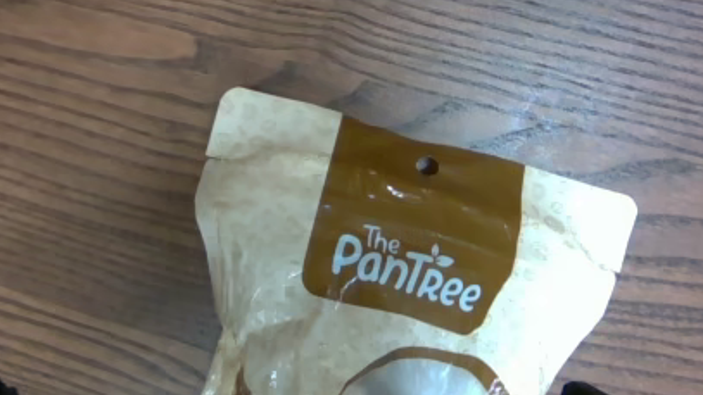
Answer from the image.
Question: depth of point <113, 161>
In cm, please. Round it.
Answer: Its depth is about 22 centimetres.

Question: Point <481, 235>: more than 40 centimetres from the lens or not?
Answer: No.

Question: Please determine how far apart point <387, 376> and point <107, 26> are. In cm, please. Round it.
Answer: 17 centimetres or so.

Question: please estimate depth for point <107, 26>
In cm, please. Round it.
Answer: 21 centimetres or so.

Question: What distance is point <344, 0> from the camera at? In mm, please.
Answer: The camera is 210 millimetres from point <344, 0>.

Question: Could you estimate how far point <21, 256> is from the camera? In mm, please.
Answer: I'd estimate 222 millimetres.

